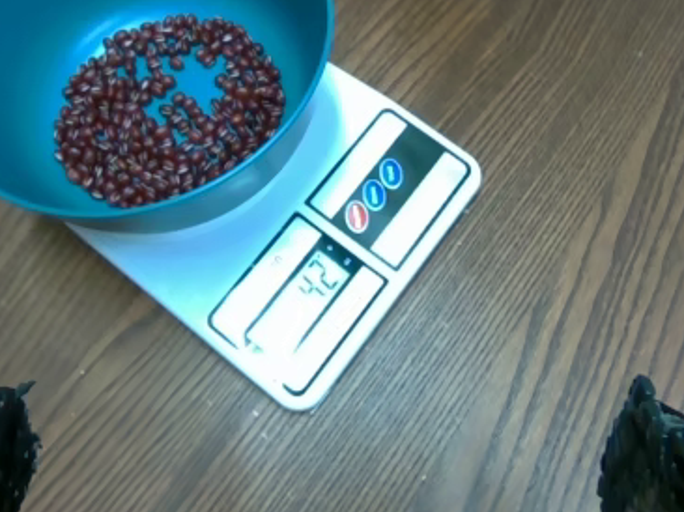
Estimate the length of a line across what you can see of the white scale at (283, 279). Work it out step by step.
Actual size ≈ 15.0 cm
Opposite edges: (186, 324), (378, 94)
Size in pixels = sqrt((378 - 186)^2 + (324 - 94)^2) = 300 px
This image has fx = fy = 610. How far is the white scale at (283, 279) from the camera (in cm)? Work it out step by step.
Distance = focal length * actual size / size in pixels = 610 * 15.0 / 300 = 30.5 cm
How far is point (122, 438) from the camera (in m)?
0.279
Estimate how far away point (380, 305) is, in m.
0.282
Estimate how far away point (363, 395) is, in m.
0.281
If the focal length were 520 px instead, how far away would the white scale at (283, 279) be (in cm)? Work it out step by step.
Distance = focal length * actual size / size in pixels = 520 * 15.0 / 300 = 26.0 cm
